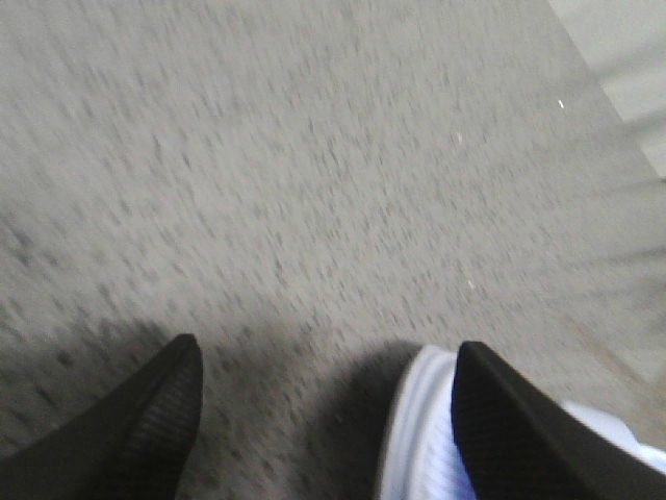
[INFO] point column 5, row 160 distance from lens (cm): 12.4
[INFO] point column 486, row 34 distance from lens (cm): 35.5
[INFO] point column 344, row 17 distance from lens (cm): 23.9
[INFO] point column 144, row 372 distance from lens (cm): 9.2
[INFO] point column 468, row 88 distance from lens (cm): 31.7
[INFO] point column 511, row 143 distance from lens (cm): 34.4
